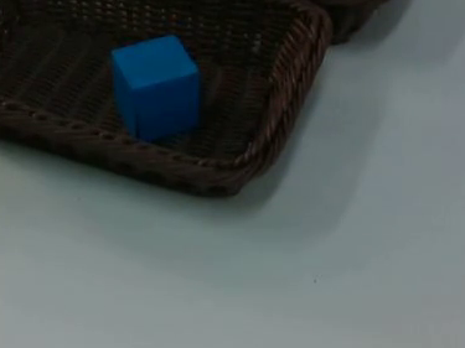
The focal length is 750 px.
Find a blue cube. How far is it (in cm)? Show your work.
Position in the image: (155, 74)
Edges: (145, 41), (169, 136)
Apparent size = sqrt((169 - 145)^2 + (136 - 41)^2) = 98 px
Physical size: about 6.9 cm
Distance = focal length * physical size / apparent size = 750 * 6.9 / 98 = 52.8 cm
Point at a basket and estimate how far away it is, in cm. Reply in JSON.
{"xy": [9, 52], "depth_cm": 62.3}
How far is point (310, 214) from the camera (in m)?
0.511
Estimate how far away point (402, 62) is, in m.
0.611
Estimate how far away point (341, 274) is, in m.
0.477
